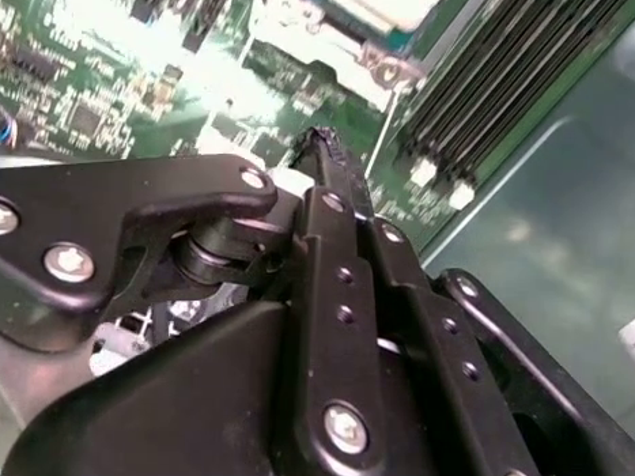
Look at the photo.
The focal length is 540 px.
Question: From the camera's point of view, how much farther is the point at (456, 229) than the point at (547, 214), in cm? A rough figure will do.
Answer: 5

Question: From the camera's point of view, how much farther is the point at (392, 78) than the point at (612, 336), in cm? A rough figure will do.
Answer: 6

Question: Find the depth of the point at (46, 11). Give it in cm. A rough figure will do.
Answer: 20

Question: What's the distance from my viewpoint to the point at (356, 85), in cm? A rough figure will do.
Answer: 20

